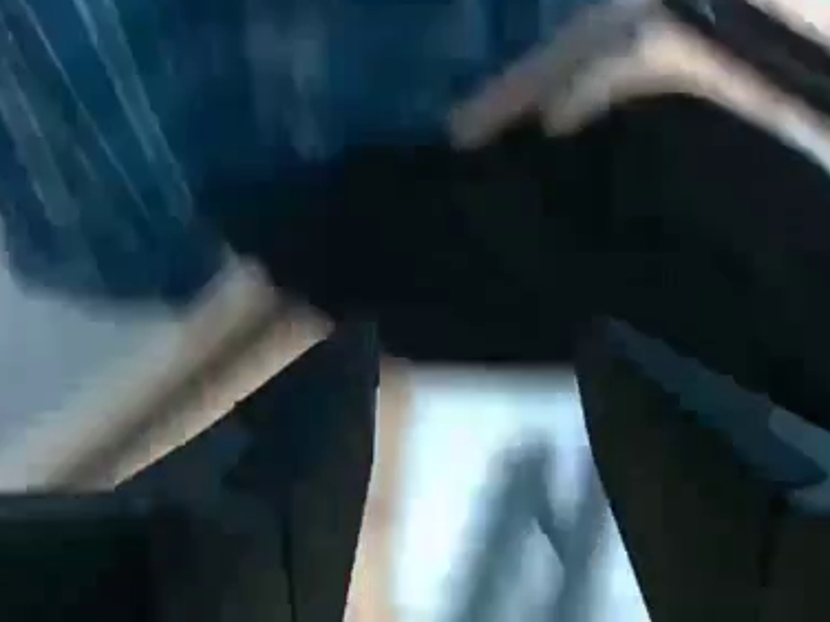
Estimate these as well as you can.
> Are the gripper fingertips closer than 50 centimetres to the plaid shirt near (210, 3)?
yes
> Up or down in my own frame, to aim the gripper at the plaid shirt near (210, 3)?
up
